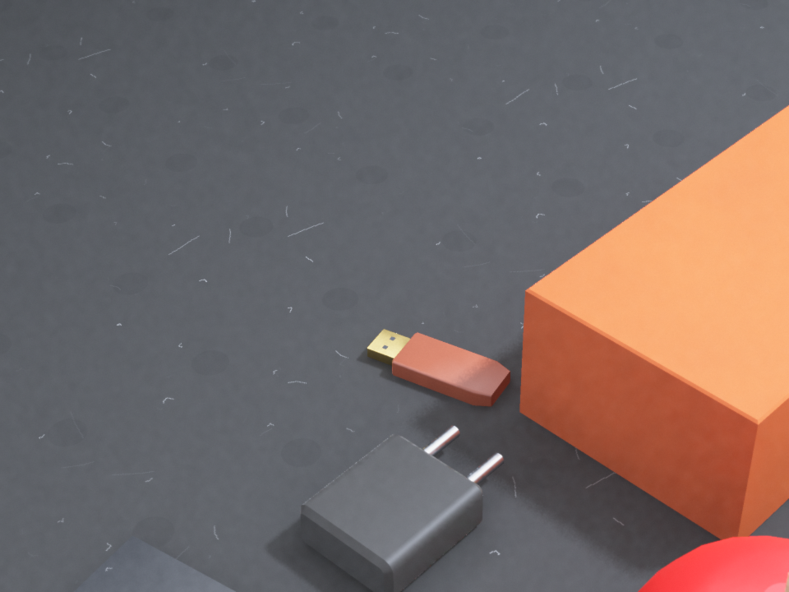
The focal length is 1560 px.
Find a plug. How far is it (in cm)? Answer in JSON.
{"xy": [395, 511], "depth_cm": 48.1}
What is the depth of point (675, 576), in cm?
39.5
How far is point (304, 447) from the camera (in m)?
0.528
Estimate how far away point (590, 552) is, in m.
0.490
